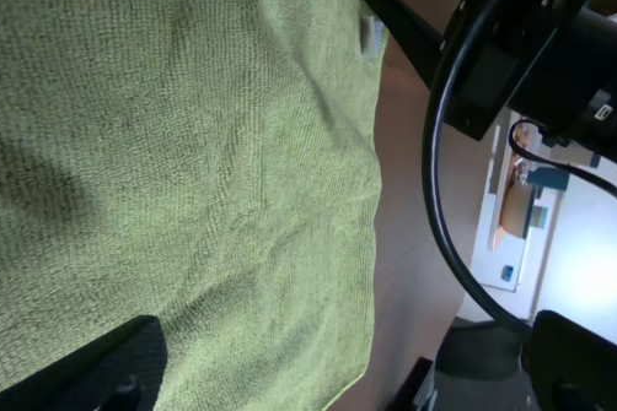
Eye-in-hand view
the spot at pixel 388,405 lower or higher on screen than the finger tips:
lower
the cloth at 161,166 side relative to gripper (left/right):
left
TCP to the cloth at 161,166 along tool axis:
2.2 inches
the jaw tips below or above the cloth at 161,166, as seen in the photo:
below
